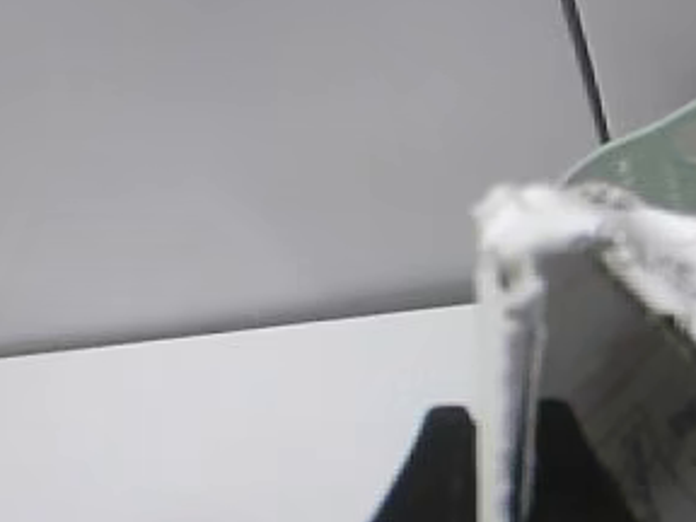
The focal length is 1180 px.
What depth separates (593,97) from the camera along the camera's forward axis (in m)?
0.320

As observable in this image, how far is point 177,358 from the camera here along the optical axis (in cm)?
41.6

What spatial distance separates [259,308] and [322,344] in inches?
1.10

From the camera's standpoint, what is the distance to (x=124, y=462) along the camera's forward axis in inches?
15.73

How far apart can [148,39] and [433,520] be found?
24.6 cm

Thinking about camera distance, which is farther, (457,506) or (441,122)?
(441,122)

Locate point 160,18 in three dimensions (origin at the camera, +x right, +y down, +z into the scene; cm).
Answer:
(-4.7, -6.2, 31.3)

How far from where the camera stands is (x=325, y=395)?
385 millimetres

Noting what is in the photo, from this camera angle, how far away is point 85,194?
37.4cm

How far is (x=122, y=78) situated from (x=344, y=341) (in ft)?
0.376

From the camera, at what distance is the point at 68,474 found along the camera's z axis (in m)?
0.406

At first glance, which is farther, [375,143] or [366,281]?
[366,281]

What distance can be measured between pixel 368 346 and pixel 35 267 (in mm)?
112

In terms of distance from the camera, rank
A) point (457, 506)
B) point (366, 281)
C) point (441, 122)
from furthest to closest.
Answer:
1. point (366, 281)
2. point (441, 122)
3. point (457, 506)

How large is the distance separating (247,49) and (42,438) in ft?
0.560

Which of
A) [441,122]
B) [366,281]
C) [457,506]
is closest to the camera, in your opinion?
[457,506]

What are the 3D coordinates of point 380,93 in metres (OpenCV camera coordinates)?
(0.009, -0.046, 0.326)

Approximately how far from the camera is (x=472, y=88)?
320 millimetres

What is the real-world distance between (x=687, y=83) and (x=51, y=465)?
241mm

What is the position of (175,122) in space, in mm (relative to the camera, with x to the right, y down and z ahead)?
(-48, -39, 344)

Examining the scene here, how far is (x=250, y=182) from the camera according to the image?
1.187 feet

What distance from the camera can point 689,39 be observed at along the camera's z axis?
0.978 feet
